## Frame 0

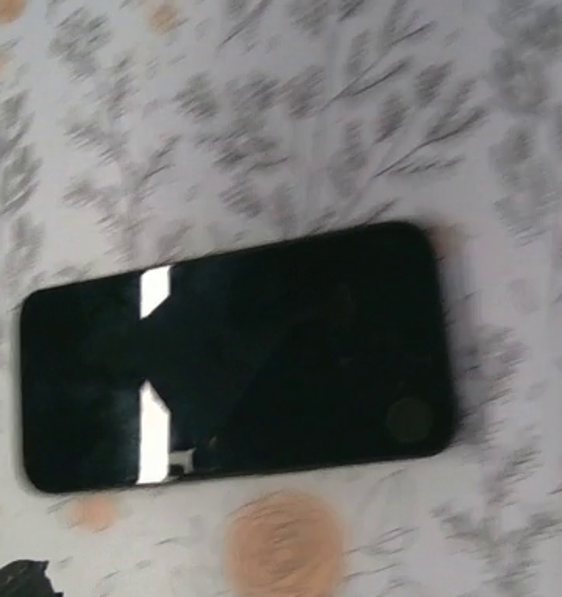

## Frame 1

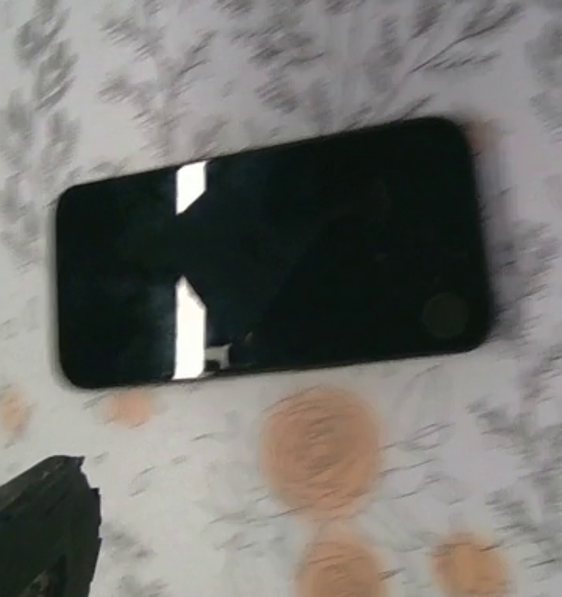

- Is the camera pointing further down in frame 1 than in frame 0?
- Yes
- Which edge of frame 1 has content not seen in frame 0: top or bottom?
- Bottom
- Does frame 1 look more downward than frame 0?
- Yes
